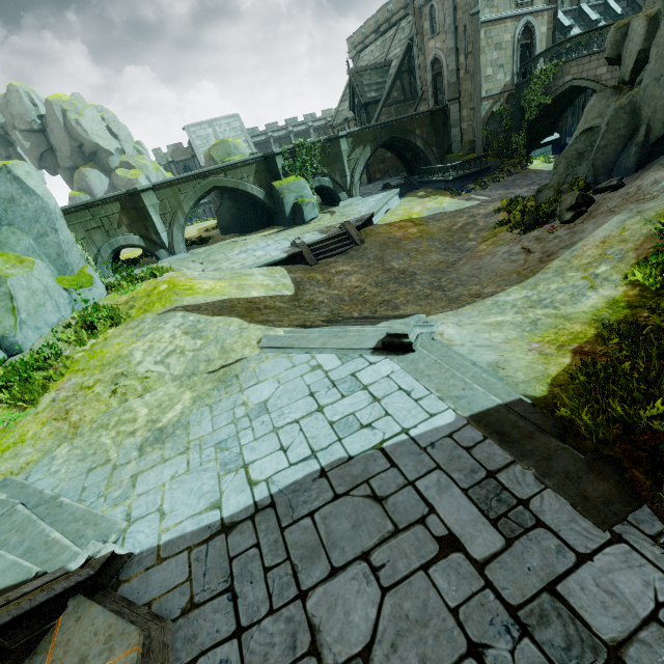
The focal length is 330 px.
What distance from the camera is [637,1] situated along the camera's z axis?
30.0 metres

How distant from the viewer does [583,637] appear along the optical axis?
2844 millimetres

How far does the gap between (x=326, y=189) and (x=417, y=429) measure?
24.7 m

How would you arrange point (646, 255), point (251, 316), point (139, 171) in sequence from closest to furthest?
1. point (646, 255)
2. point (251, 316)
3. point (139, 171)

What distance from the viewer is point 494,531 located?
3.71m

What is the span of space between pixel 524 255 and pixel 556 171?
7848 millimetres

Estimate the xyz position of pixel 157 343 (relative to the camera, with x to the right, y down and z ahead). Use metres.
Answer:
(-4.99, 0.34, 9.48)

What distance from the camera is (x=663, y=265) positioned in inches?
288

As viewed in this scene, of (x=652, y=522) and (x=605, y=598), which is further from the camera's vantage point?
(x=652, y=522)

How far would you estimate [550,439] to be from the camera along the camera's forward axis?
4.51 metres

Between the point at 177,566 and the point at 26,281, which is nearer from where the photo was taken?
the point at 177,566

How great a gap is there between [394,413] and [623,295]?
607cm

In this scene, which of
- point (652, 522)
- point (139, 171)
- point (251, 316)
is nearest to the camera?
point (652, 522)

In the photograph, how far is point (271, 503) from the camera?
15.5 feet

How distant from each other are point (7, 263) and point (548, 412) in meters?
15.4

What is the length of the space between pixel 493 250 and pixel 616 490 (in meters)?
11.5

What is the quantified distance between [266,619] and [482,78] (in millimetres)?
33443

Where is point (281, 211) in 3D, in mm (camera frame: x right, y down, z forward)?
(-3633, -8726, 23969)

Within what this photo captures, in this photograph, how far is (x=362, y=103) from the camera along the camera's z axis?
32.6 m

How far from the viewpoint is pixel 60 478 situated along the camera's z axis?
6246mm

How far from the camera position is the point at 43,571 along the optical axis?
13.9ft

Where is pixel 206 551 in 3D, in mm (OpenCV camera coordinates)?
(-1627, 2855, 4320)

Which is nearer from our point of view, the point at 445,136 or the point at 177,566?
the point at 177,566
